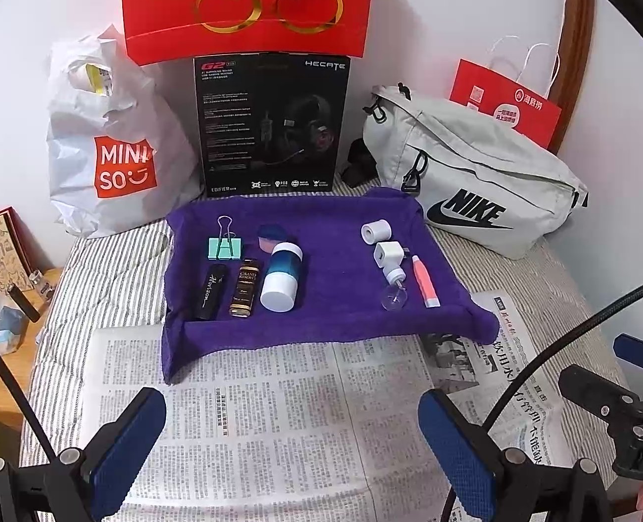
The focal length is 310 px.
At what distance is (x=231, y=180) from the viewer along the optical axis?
1.501 feet

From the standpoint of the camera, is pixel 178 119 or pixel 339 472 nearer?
pixel 339 472

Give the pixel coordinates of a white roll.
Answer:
(376, 231)

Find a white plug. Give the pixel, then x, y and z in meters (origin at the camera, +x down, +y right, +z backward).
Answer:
(389, 254), at (-0.010, 0.086, -0.376)

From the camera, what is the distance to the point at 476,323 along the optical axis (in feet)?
1.050

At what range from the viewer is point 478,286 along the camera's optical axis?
1.321 feet

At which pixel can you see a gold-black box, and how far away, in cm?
(244, 286), 33.1 cm

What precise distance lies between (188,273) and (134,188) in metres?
0.146

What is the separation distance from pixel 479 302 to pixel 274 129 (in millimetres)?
374

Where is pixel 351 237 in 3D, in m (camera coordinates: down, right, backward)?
(-0.034, 0.042, -0.429)

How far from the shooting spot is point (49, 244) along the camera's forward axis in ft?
1.681

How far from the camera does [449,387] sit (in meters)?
0.286

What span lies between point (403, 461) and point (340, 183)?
1.503ft

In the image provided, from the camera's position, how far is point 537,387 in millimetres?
289

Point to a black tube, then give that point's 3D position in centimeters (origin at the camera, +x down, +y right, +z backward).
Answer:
(210, 291), at (3.2, -12.2, -31.9)

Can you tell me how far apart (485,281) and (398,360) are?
214mm

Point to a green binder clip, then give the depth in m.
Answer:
(225, 247), 0.368 m

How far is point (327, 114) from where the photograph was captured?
0.416 m

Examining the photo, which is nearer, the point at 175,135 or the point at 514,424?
the point at 514,424

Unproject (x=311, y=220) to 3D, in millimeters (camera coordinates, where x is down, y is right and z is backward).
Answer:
(-59, -14, -436)

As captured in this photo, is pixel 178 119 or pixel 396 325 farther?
pixel 178 119

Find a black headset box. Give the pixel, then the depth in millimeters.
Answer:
(270, 123), 406 millimeters

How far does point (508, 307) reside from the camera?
0.368m
